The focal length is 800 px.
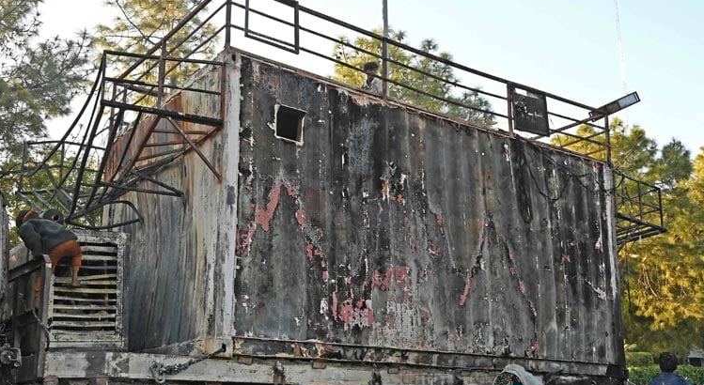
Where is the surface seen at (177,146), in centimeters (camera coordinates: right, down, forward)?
(-215, -56, 980)

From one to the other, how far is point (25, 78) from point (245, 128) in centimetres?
637

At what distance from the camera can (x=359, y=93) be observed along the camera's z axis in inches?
403

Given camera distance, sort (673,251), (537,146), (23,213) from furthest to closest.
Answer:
(673,251) > (537,146) > (23,213)

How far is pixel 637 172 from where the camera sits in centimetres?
3046

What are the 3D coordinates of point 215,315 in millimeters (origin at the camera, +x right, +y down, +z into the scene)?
(-1420, 1287, 8278)

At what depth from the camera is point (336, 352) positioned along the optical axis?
9.16 meters

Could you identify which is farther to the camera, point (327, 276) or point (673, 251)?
point (673, 251)

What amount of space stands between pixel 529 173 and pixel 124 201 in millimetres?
6009

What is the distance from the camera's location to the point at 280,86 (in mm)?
9405

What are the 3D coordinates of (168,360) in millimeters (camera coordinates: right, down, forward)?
(-1811, 1657, 7832)

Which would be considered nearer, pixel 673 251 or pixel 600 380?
pixel 600 380

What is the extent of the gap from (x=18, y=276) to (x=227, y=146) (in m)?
2.57

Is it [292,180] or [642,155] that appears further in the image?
[642,155]

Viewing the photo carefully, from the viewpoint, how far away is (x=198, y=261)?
8.75m

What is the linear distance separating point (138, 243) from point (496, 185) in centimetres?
512

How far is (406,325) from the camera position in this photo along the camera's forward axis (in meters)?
9.95

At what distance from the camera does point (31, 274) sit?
7.98 metres

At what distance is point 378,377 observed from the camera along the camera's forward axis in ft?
31.1

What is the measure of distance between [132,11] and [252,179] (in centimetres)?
1349

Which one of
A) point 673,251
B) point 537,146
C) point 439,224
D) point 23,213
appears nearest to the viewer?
point 23,213

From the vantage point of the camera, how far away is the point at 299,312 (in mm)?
8944

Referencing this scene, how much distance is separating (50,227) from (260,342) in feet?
8.15
